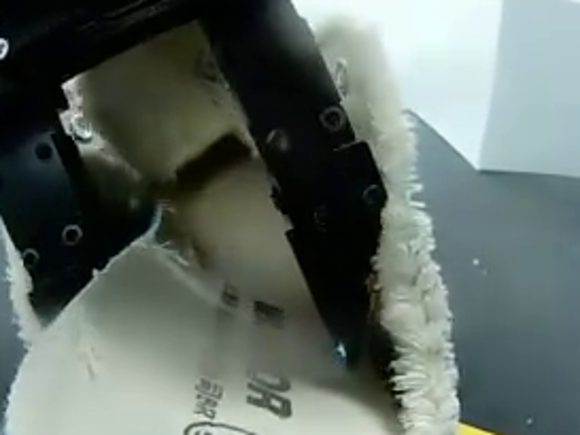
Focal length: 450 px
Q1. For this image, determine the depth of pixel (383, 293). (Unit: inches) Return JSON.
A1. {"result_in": 3.6}

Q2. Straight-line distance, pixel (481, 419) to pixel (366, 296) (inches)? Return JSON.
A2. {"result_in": 2.7}

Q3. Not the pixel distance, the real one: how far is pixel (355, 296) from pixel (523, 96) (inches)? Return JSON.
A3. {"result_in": 10.4}

